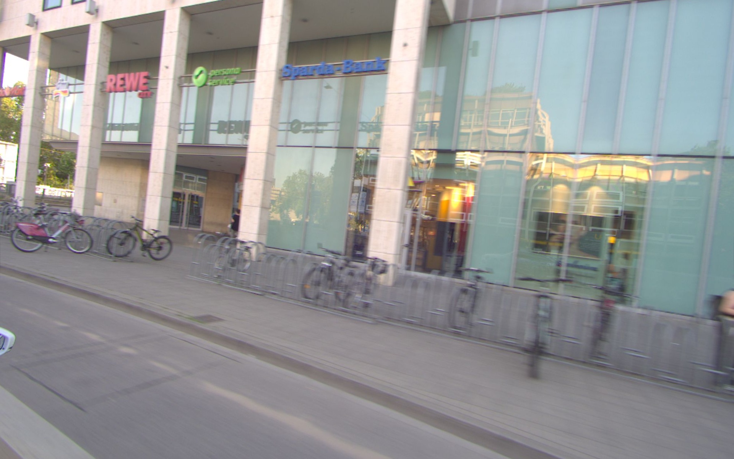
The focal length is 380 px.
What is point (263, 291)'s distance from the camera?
7.92m

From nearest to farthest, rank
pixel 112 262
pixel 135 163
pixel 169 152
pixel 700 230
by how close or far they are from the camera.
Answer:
pixel 112 262
pixel 700 230
pixel 169 152
pixel 135 163

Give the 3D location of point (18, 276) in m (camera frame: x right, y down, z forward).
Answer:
(-6.29, 0.63, 6.78)

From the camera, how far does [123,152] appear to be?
22.1 m

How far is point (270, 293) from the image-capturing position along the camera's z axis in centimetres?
763

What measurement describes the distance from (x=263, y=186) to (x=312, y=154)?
3.70m

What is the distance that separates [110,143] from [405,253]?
18.9 meters

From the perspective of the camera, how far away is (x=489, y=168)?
1315 centimetres

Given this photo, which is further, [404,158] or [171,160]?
[171,160]

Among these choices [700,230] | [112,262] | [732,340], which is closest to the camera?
[732,340]

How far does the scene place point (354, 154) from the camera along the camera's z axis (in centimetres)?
1531

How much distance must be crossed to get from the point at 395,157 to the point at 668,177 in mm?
8040

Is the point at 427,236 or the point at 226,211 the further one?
the point at 226,211

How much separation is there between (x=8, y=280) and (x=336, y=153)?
1117 cm

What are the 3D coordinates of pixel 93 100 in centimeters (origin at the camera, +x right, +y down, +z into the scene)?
(-1254, -610, 1716)

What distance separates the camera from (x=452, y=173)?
16490mm

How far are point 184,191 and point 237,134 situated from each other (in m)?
10.4

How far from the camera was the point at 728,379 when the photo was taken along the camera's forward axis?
470 centimetres

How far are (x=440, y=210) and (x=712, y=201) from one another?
29.2ft

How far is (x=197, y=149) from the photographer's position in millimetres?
19338

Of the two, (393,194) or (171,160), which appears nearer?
(393,194)

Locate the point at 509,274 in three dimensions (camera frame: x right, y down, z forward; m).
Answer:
(4.79, 1.13, 12.81)

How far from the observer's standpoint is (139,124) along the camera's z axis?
2079 cm
